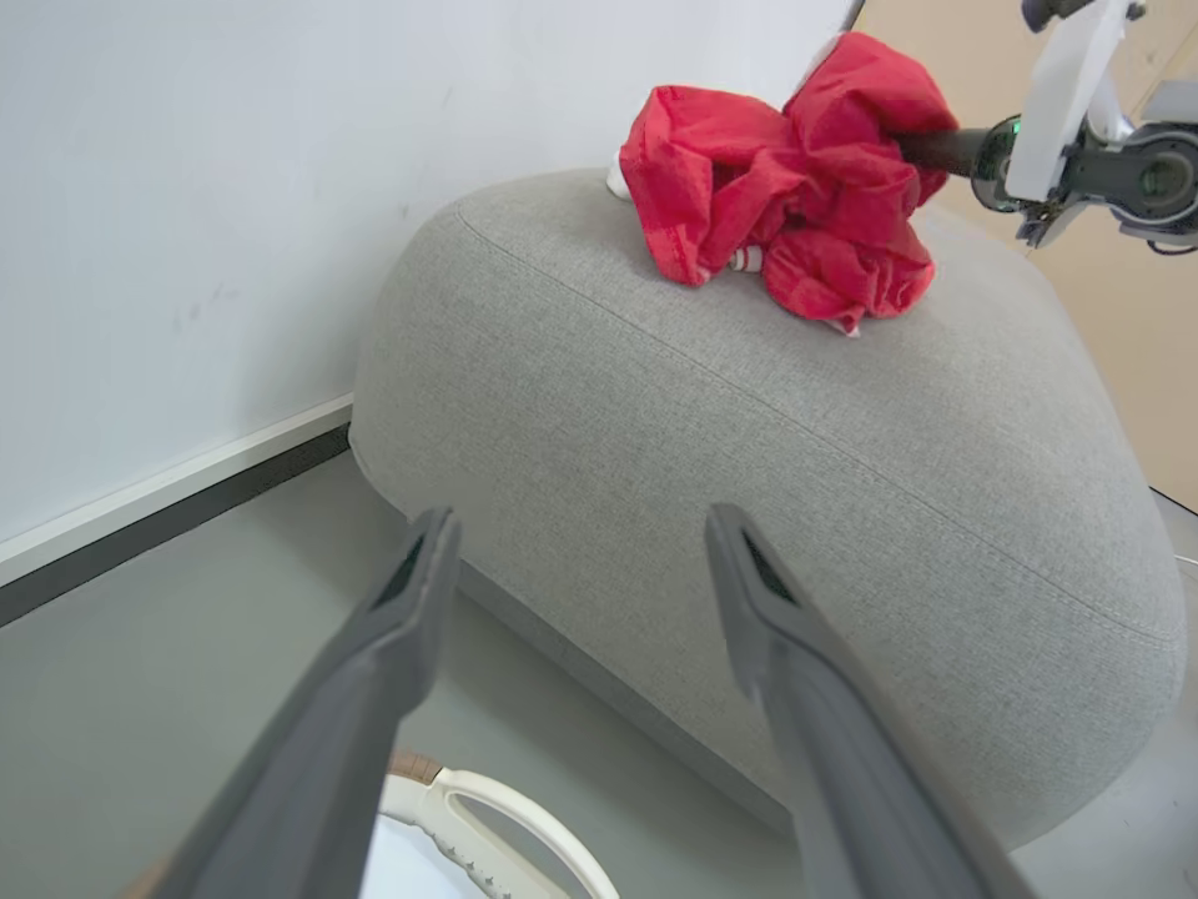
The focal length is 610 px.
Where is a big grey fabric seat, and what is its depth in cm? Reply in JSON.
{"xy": [765, 498], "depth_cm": 33.6}
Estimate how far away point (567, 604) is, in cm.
42.9
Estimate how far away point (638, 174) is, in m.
0.360
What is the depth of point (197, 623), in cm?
47.8
